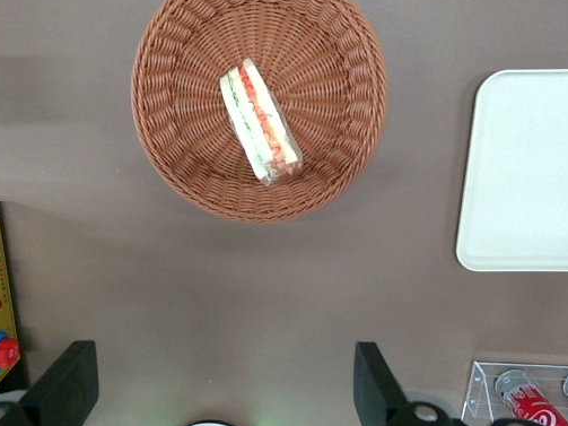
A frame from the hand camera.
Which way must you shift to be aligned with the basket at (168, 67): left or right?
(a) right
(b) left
b
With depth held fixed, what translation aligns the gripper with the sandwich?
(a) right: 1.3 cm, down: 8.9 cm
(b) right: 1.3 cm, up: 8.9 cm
b
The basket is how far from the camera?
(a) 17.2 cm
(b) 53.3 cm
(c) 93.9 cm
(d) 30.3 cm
b
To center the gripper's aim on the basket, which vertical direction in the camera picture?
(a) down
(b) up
b
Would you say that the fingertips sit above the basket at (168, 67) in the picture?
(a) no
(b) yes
a
